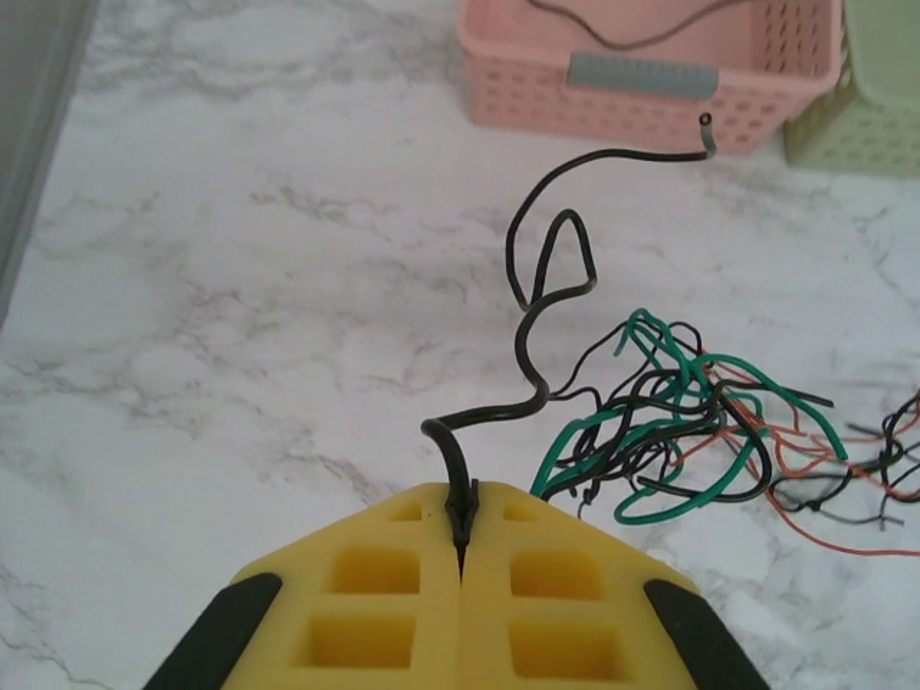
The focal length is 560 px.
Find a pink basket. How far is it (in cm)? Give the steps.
Pixel: (758, 86)
Edge pixels: (467, 76), (837, 76)
Size in the image = 837 - 467 = 370 px
True size: about 20.1 cm
Depth = focal length * true size / size in the image = 560 * 20.1 / 370 = 30.4 cm
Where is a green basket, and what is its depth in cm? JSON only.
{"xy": [860, 128], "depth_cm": 32.5}
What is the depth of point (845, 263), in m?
0.358
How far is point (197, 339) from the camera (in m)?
0.345
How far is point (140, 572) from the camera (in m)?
0.310
